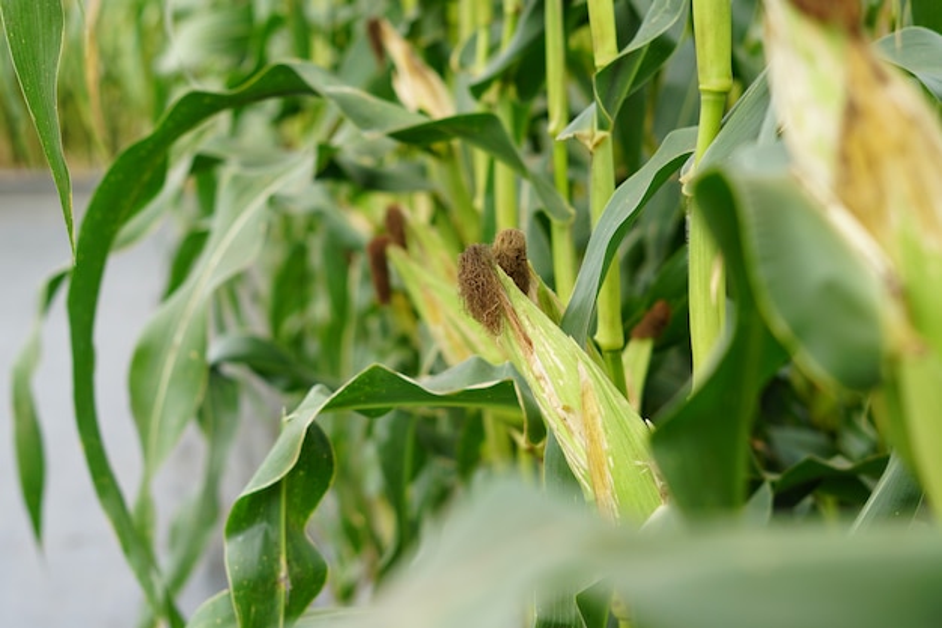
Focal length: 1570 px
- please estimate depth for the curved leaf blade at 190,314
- 151.2 cm
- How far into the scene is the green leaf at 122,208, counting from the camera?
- 138.3 cm
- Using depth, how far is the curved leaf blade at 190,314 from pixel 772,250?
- 87.6 cm
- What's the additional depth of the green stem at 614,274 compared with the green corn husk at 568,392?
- 16.0 cm
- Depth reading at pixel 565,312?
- 112.3 cm
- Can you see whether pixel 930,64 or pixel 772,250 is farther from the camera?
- pixel 930,64
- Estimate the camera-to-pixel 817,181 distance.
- 76.3 cm
